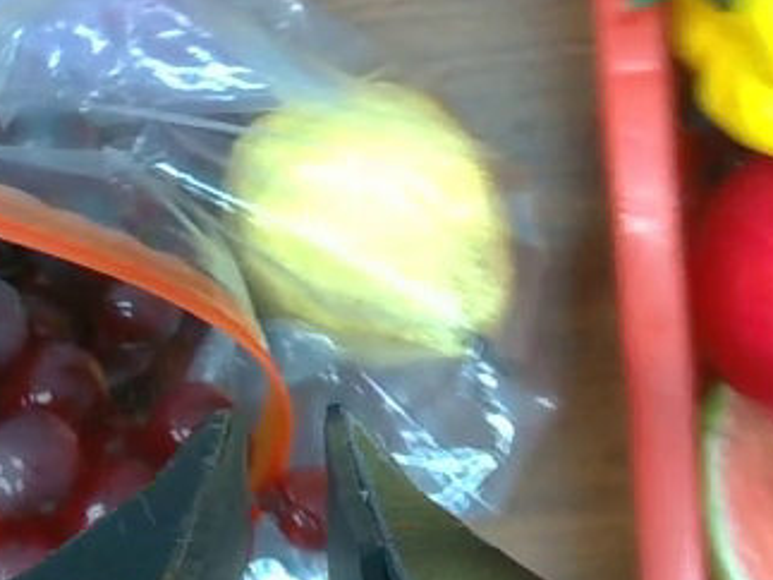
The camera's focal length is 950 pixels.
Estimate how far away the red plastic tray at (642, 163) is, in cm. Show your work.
Actual span ≈ 1.5 cm
Edge pixels: (607, 166), (676, 161)
Apparent span = √((676 - 607)² + (166 - 161)²) = 69 px
Distance from the camera = focal length · actual span / apparent span = 950 · 1.5 / 69 = 20.7 cm
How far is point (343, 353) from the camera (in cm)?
21.7
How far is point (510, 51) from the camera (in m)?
0.29
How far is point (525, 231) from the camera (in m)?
0.29
